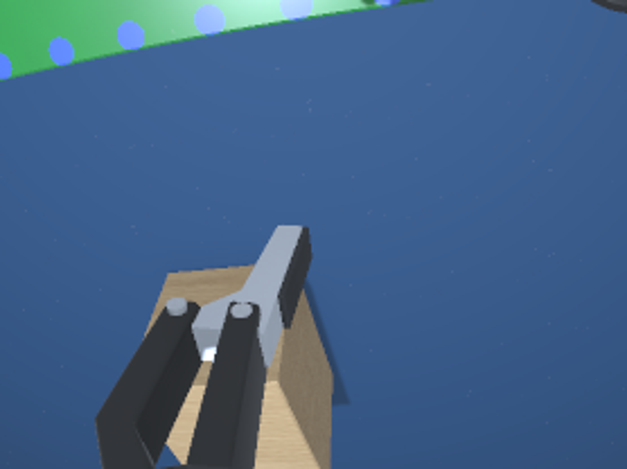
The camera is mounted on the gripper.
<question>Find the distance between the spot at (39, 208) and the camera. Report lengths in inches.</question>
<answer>Roughly 51.4 in from the viewpoint.</answer>
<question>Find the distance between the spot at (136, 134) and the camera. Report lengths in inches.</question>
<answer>Roughly 45.8 in from the viewpoint.</answer>
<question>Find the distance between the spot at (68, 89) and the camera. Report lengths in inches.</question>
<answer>Roughly 44.0 in from the viewpoint.</answer>
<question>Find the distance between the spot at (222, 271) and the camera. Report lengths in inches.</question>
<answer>Roughly 52.6 in from the viewpoint.</answer>
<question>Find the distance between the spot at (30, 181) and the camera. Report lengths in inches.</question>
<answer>Roughly 49.7 in from the viewpoint.</answer>
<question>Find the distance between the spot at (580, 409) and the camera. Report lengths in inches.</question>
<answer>Roughly 63.8 in from the viewpoint.</answer>
